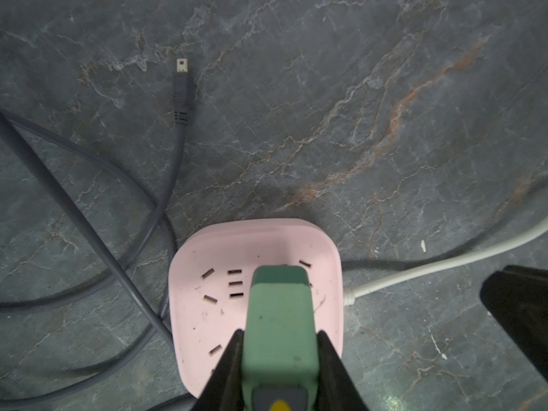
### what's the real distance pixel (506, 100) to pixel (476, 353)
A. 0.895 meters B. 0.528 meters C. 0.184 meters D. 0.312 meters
C.

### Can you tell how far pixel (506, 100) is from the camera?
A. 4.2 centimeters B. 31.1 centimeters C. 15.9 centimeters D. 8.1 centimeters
C.

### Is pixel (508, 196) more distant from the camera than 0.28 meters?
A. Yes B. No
B.

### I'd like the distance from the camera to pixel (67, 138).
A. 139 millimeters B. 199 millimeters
A.

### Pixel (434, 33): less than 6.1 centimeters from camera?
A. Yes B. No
B.

